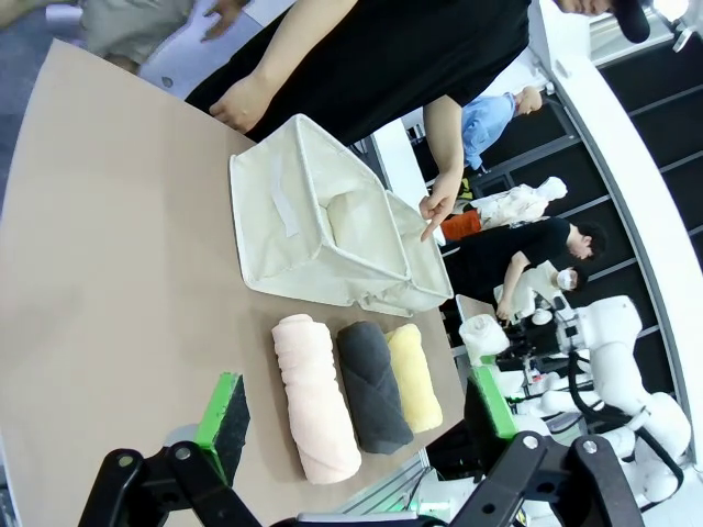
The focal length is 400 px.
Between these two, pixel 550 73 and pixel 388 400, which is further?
pixel 550 73

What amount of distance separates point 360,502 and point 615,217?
3930 millimetres

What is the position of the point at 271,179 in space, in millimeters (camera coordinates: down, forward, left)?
(-124, 530, 108)

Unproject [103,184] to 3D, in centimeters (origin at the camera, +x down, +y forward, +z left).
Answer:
(-8.9, 35.7, 25.9)

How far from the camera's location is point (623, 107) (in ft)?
10.924

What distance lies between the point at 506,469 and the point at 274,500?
39.9 centimetres

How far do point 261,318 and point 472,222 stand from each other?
9.838ft

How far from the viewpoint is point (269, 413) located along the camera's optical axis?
45.6cm

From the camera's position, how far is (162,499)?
3.41 inches

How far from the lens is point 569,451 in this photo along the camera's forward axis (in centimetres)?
9.3

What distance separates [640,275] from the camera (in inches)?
128.56

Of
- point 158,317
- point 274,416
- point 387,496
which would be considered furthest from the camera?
point 387,496

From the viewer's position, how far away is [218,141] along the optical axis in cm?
55.7

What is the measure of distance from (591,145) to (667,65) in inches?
59.82

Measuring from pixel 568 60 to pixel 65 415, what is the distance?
480.1 centimetres

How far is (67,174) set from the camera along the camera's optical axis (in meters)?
0.319

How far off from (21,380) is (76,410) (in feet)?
0.178

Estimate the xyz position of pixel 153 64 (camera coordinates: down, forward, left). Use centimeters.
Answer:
(-97.1, 154.6, 93.1)

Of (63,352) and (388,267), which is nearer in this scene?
(63,352)

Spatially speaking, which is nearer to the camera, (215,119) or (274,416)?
(274,416)

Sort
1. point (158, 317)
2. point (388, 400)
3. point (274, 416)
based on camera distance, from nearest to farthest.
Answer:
point (158, 317)
point (274, 416)
point (388, 400)

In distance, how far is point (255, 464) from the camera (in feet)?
1.318

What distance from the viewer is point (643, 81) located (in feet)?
10.431
